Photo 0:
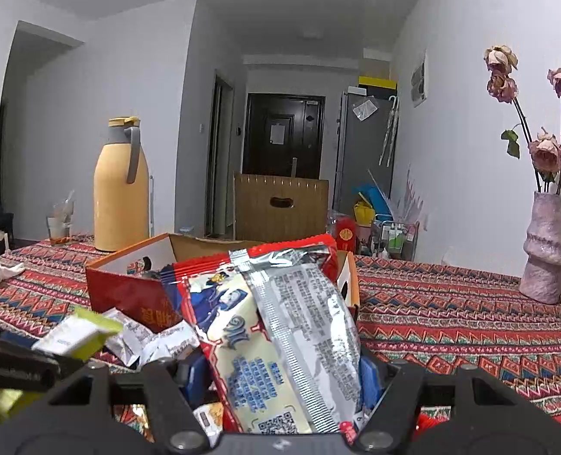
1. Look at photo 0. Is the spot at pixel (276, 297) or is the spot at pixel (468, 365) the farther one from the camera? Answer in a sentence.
It's the spot at pixel (468, 365).
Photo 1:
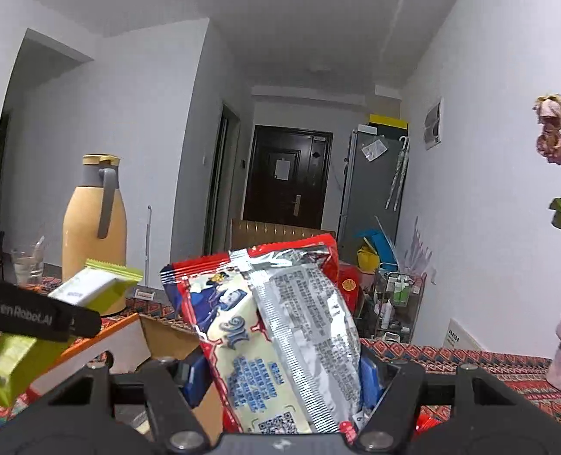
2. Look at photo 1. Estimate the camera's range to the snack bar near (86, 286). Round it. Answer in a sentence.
It's 19 cm away.
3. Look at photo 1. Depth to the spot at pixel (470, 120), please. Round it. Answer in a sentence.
The depth is 142 cm.
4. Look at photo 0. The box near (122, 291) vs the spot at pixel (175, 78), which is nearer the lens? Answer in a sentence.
The box near (122, 291) is nearer the lens.
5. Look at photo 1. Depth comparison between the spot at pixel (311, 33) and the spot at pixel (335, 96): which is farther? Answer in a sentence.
The more distant is the spot at pixel (335, 96).
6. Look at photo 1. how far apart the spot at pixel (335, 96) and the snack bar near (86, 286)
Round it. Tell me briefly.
~462 cm
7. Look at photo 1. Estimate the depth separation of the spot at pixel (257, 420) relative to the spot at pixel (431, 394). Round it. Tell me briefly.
Roughly 2 cm farther from the camera.
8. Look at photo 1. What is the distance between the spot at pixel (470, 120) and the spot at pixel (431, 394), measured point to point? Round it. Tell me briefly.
Approximately 176 cm.
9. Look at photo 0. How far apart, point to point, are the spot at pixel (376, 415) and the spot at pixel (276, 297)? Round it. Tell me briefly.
Around 7 cm.
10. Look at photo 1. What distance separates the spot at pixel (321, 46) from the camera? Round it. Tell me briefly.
Maybe 297 cm.
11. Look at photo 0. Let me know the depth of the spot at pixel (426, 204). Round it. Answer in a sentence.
The depth is 189 cm.
